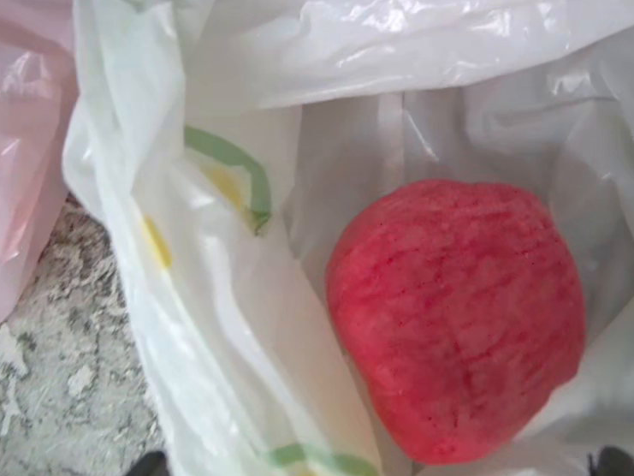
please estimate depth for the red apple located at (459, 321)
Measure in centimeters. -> 14.8 cm.
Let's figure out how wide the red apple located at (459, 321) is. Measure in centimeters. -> 6.5 cm.
